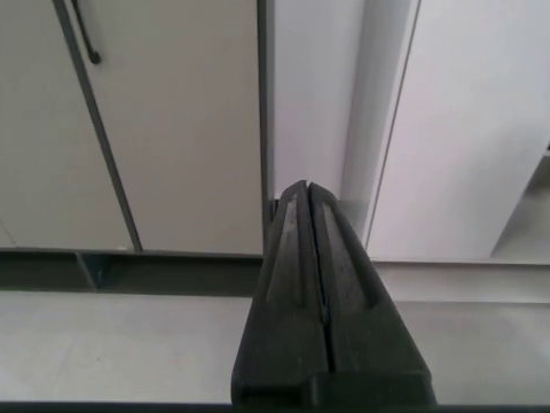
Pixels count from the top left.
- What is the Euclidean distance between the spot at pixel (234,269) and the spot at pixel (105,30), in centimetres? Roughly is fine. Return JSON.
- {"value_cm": 44}
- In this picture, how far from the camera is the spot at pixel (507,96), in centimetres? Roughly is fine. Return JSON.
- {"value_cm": 44}
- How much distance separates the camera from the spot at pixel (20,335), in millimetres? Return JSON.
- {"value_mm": 630}
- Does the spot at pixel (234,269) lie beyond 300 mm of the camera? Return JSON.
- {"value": true}
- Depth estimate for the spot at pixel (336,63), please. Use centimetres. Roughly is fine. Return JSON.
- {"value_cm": 65}
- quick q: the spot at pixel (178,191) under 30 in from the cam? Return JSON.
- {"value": true}
